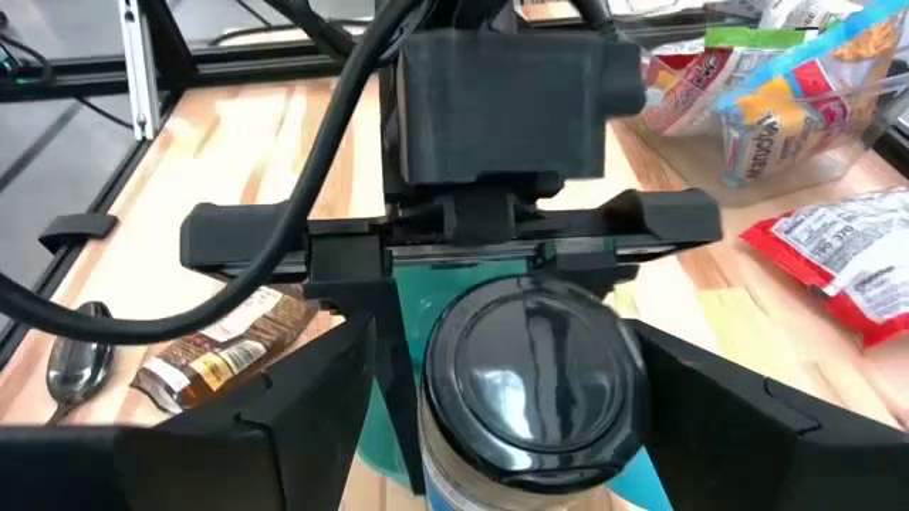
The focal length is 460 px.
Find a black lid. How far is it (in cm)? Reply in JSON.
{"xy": [537, 382], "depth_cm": 8.4}
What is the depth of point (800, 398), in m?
0.066
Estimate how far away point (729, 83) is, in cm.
34.9
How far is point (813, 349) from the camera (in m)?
0.298
